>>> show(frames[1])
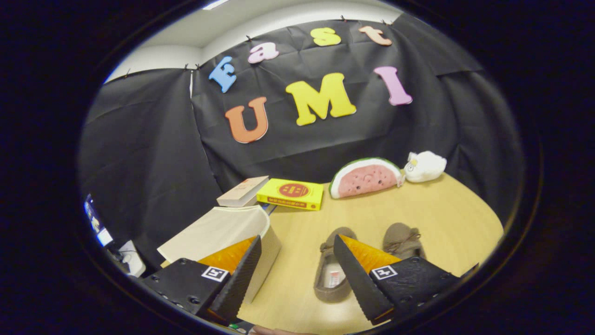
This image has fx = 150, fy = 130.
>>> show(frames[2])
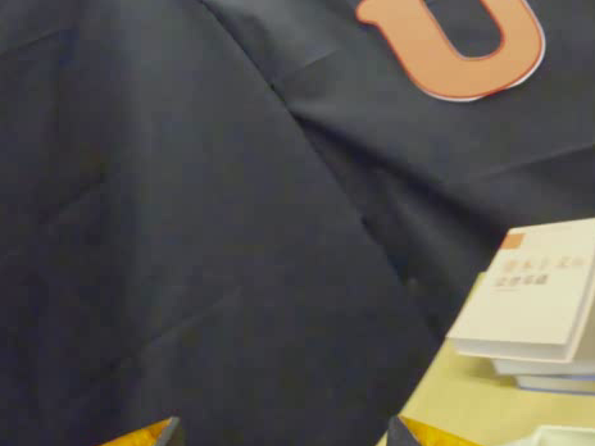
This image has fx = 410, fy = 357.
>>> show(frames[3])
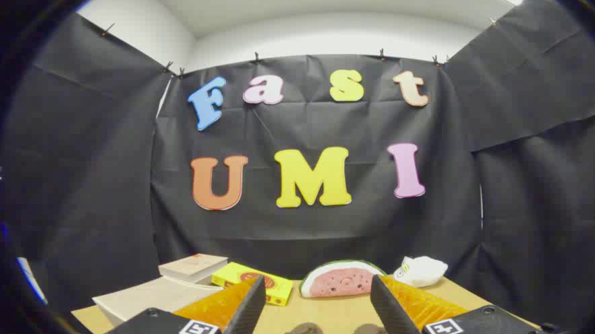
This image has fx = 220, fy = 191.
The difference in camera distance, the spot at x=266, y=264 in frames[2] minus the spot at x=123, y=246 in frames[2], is 133 mm.
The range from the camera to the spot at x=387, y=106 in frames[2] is 844 mm.
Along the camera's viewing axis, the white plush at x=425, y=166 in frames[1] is 432 mm out.
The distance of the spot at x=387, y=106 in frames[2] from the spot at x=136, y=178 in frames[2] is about 556 mm.
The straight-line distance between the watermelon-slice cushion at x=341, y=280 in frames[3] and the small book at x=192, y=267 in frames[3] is 531 mm.
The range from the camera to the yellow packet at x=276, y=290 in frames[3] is 596 mm.
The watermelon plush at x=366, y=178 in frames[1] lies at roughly 523 mm from the camera.
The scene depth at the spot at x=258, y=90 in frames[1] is 848 mm.
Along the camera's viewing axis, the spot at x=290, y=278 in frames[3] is 898 mm out.
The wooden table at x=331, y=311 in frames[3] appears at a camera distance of 493 mm.
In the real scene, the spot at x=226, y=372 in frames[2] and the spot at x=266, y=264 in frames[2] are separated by 287 mm, point to point.
